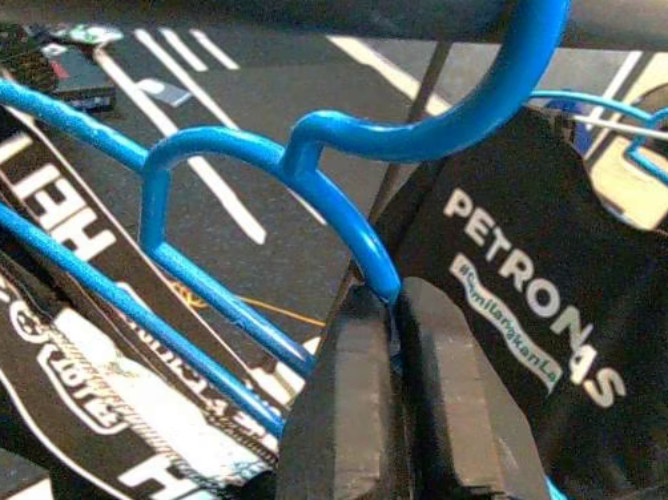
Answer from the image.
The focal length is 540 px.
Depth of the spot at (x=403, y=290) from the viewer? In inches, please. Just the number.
3.8
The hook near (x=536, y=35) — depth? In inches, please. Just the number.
2.6
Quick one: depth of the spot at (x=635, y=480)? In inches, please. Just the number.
17.7
